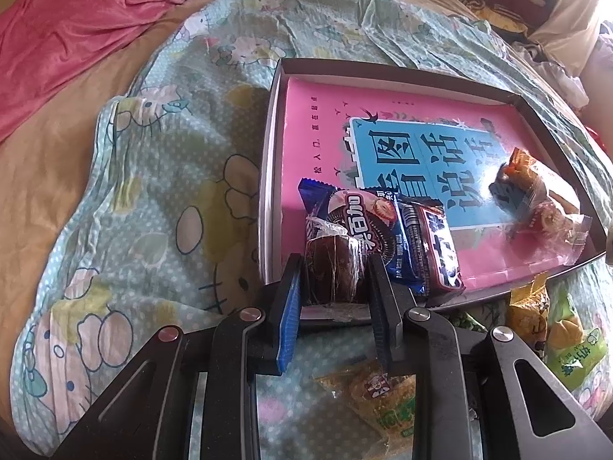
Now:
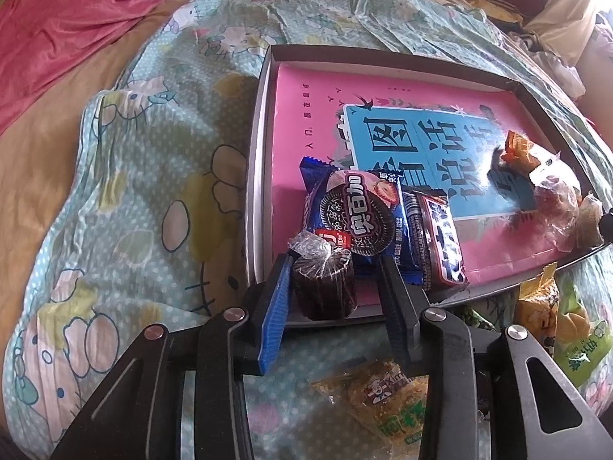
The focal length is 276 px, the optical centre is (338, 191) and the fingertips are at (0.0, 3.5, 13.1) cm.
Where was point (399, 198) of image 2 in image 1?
[396, 214]
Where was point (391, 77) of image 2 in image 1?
[395, 91]
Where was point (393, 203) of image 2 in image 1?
[392, 220]
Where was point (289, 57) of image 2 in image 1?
[298, 70]
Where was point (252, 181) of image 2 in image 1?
[264, 189]
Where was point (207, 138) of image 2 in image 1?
[220, 147]
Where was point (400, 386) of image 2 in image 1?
[398, 382]
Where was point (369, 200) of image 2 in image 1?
[369, 220]
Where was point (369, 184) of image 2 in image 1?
[367, 203]
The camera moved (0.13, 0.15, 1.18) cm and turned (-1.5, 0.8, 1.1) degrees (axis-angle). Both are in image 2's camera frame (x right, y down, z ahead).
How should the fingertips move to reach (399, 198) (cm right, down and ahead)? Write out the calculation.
Same point in image 1: (396, 214)
Lens distortion: small
With the camera's turn undone = (396, 214) rotated by (1.5, -0.8, -1.1) degrees = (392, 206)
Shift in y = 206 − 198 = 8 px, too small to triangulate
Estimated depth ≈ 14.6 cm
Right of the camera = (x − centre x) × depth ÷ focal length = (399 − 338) × 14.6 ÷ 276 = 3.2 cm
Down from the camera = (y − centre y) × depth ÷ focal length = (198 − 191) × 14.6 ÷ 276 = 0.4 cm
From the fingertips = (right, down, depth) − fingertips = (3.2, 0.4, 14.6) − (0.0, 3.5, 13.1) = (3.2, -3.1, 1.5) cm
Would the fingertips close on that exact spot? no
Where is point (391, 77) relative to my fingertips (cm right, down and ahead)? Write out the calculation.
Same point in image 1: (395, 91)
Lens distortion: small
With the camera's turn undone = (395, 91) rotated by (1.5, -0.8, -1.1) degrees = (390, 82)
Shift in y = 82 − 77 = 5 px, too small to triangulate
Estimated depth ≈ 26.4 cm
Right of the camera ≈ 5.5 cm
Down from the camera ≈ -11.7 cm
From the fingertips = (right, down, depth) − fingertips = (5.5, -11.7, 26.4) − (0.0, 3.5, 13.1) = (5.5, -15.2, 13.3) cm
Would the fingertips close on that exact spot? no
